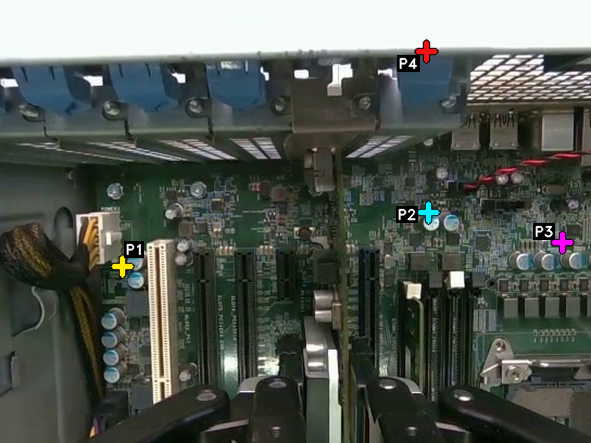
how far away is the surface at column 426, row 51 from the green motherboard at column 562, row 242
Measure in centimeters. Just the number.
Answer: 19.2
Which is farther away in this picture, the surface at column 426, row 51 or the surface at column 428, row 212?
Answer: surface at column 428, row 212
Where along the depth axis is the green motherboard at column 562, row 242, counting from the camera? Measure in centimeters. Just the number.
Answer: 21.2
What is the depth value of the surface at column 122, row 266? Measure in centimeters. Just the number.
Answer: 21.5
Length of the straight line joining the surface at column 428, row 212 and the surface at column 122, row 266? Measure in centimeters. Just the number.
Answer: 15.5
